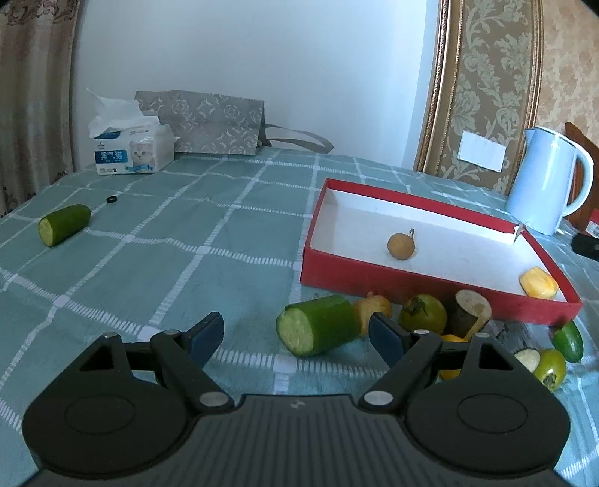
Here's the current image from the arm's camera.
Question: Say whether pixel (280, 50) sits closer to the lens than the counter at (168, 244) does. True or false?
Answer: false

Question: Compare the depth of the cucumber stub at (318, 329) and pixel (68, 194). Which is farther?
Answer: pixel (68, 194)

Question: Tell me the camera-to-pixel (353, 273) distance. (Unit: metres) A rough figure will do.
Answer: 0.21

